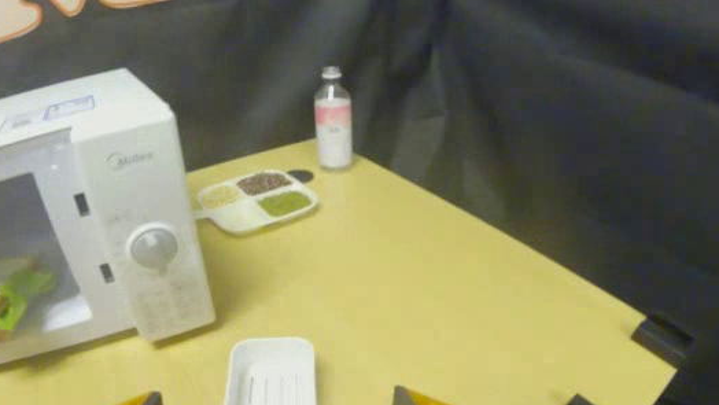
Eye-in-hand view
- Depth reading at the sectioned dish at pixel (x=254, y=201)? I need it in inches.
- approx. 25.7 inches
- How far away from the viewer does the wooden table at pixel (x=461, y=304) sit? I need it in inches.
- approx. 18.4 inches
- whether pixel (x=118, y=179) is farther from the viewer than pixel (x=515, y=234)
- nope
